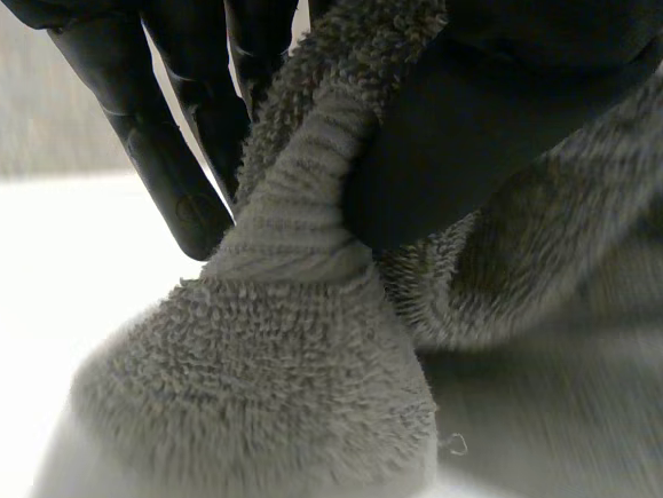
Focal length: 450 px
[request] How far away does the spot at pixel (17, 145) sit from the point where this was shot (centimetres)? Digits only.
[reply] 56.2
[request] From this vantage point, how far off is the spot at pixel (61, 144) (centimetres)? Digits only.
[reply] 57.7
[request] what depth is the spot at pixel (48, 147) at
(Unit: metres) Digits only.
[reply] 0.573
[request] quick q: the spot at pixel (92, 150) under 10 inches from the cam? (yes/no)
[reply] no
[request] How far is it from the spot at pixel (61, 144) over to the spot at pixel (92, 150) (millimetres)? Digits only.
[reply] 36
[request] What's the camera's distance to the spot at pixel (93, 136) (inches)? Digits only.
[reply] 23.0
